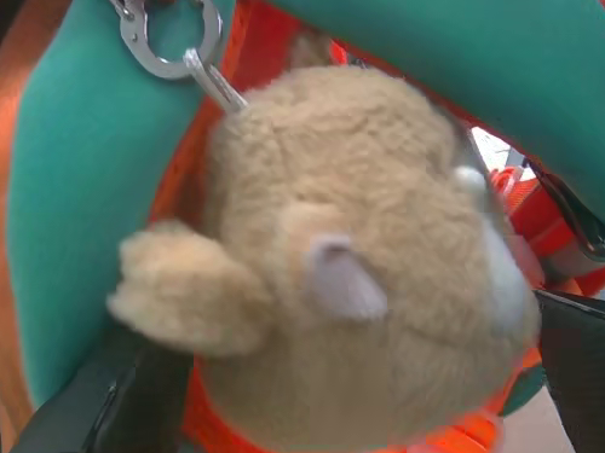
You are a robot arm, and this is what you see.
Estimate the distance between the camera and the beige plush toy @ (x=358, y=259).
[A] 9 mm
[B] 71 mm
[C] 18 mm
[D] 36 mm
B

Does the beige plush toy @ (x=358, y=259) surpass 30 mm in width?
[A] Yes
[B] No
A

